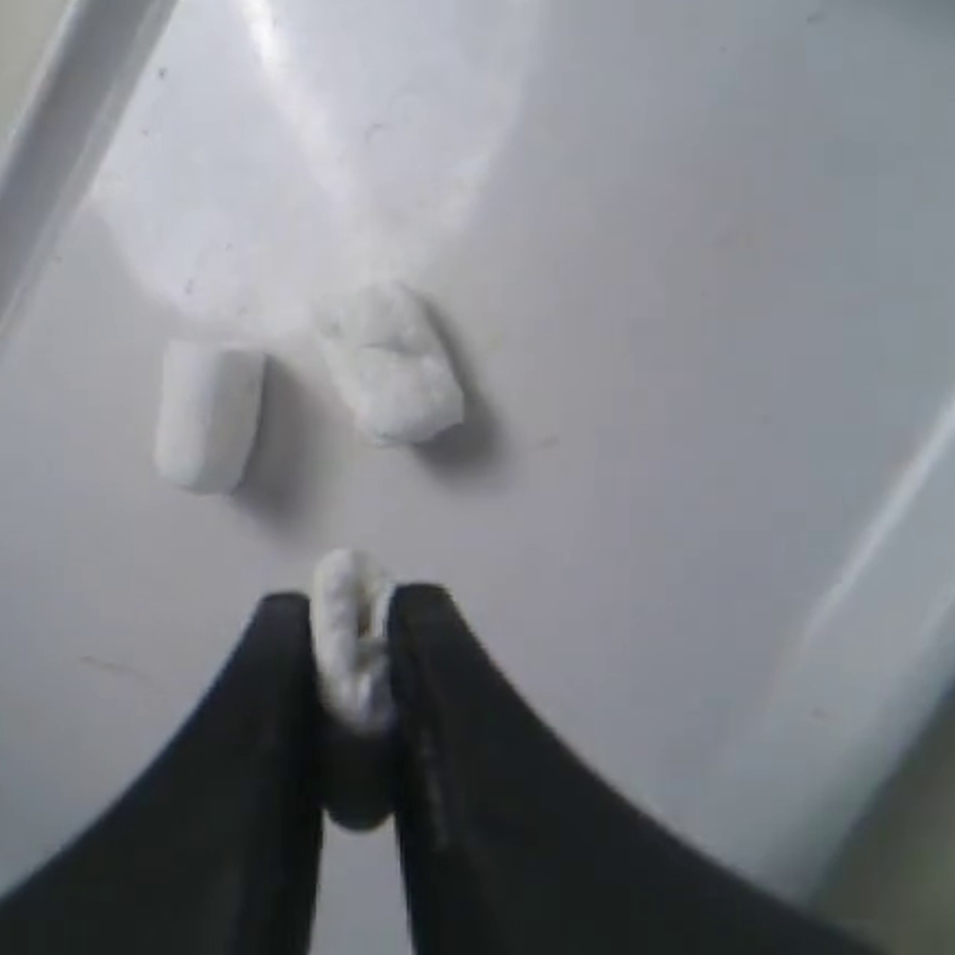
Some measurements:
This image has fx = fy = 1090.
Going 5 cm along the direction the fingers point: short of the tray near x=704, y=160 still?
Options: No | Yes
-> Yes
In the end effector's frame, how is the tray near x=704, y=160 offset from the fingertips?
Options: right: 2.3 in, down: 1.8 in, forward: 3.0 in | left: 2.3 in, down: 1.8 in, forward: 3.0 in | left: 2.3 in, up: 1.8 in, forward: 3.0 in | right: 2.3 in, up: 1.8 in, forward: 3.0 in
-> right: 2.3 in, up: 1.8 in, forward: 3.0 in
